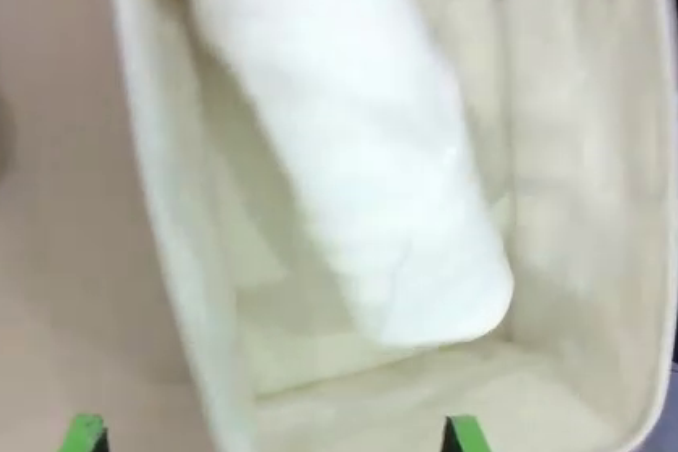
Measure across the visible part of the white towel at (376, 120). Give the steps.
Real size ~ 8.2 cm
Opposite edges: (280, 168), (455, 81)
Size in the image = sqrt((455 - 280)**2 + (168 - 81)**2) = 195 px
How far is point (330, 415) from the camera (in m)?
0.328
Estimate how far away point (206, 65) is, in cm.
27.4
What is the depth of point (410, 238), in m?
0.248
